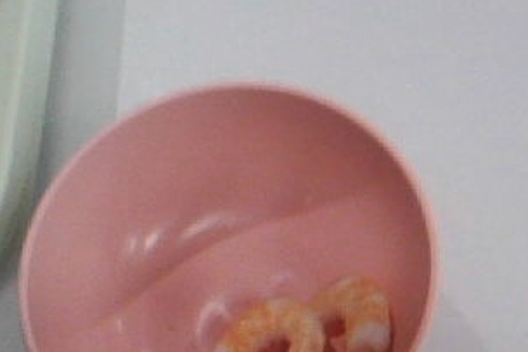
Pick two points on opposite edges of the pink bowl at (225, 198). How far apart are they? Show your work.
True size ≈ 13.0 cm
Opposite edges: (21, 280), (433, 280)
Size in the image = 433 − 21 = 412 px
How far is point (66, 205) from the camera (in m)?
0.290
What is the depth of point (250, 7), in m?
0.382
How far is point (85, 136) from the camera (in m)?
0.367
